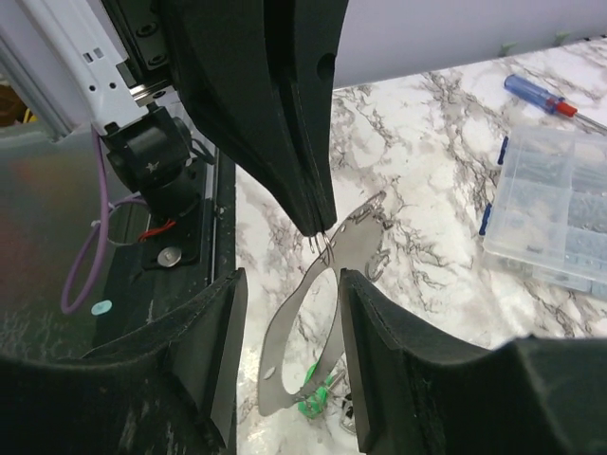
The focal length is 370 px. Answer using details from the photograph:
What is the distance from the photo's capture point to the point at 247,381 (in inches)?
13.50

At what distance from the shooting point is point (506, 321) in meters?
0.343

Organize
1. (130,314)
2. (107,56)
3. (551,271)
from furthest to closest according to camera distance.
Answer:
(130,314)
(107,56)
(551,271)

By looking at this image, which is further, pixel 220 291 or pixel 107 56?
pixel 107 56

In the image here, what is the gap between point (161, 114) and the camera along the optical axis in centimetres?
39.5

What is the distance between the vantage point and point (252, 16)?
0.091 m

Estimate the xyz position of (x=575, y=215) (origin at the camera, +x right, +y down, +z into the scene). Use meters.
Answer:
(0.265, -0.014, 0.363)

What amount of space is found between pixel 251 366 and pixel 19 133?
688 millimetres

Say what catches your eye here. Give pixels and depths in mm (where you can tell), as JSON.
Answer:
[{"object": "keyring", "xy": [270, 351]}, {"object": "green-tagged key", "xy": [317, 402], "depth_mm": 318}]

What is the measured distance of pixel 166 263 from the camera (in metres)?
0.439

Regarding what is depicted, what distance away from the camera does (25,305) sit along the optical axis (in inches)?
17.15

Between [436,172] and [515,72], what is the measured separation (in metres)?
0.285

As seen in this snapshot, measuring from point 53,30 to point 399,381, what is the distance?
408 mm

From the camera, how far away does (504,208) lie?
0.375m

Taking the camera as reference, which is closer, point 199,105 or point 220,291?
point 220,291

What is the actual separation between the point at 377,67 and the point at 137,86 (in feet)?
2.056

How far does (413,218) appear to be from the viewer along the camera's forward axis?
43.8 cm

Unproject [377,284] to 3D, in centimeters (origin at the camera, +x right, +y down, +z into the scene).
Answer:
(7.4, 5.7, 38.8)
